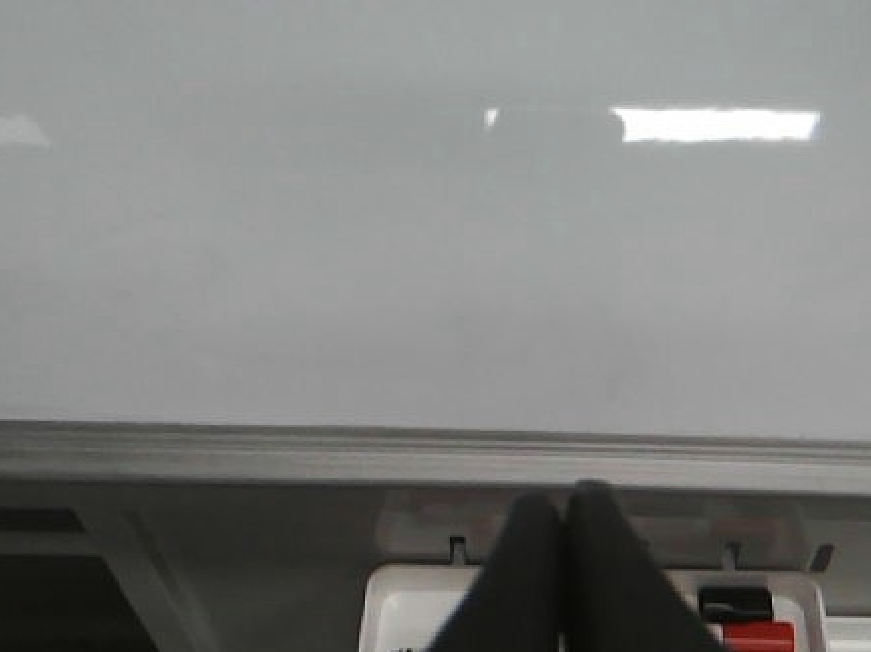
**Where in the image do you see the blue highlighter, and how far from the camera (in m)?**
I'd need a view that shows the blue highlighter, and this one doesn't.

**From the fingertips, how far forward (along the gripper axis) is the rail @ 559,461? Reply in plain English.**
The axial distance from the jaws to the rail @ 559,461 is 0.171 m.

